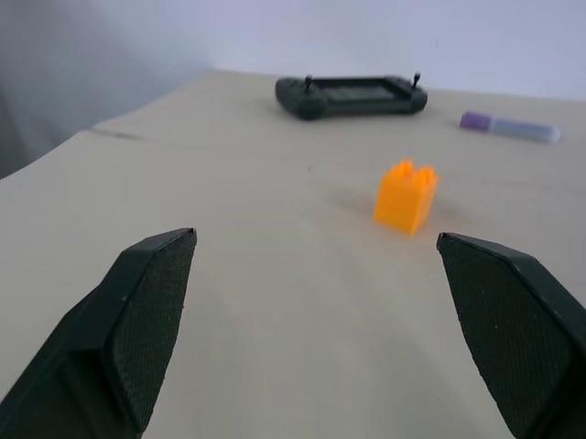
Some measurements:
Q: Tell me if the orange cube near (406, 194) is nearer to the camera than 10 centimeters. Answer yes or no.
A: No.
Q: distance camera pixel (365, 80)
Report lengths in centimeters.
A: Approximately 53.6 centimeters.
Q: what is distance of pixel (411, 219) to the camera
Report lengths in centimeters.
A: The depth is 24.9 centimeters.
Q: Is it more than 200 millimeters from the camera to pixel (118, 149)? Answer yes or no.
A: Yes.
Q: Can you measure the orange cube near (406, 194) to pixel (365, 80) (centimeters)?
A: The distance is about 34.8 centimeters.
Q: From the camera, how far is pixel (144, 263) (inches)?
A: 2.8 inches, roughly.
